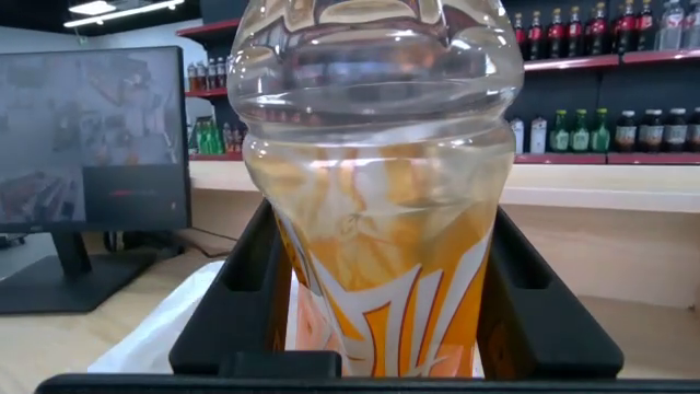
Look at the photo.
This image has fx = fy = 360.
In this picture, how far from the camera is point x=541, y=103? Round it.

1.86 metres

Who is nearer to the camera, point x=30, y=85 or point x=691, y=268?

Point x=691, y=268

Please tell me the depth of point x=606, y=54 as seen from the camera. Round it.

1.55 metres

Can you tell how far point x=521, y=24 is from the camera? Round it.

1.61 metres

i need the depth for point x=18, y=359
Round it.

0.45 metres

Camera-to-point x=573, y=198 range? Round it.

0.37 metres

